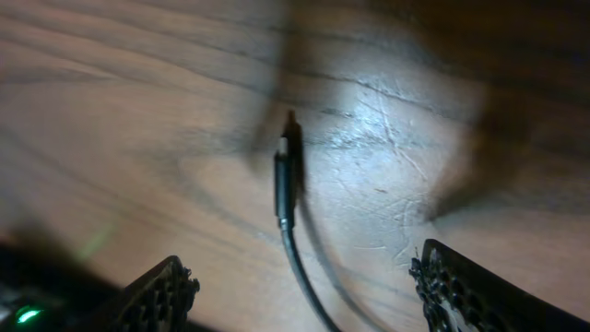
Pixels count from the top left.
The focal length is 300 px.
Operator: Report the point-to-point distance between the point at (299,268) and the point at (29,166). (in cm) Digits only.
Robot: 16.5
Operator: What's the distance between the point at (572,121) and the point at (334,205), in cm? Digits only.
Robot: 7.1
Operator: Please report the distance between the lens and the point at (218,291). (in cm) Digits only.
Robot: 18.5
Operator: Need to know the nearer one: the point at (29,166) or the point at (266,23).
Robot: point at (266,23)
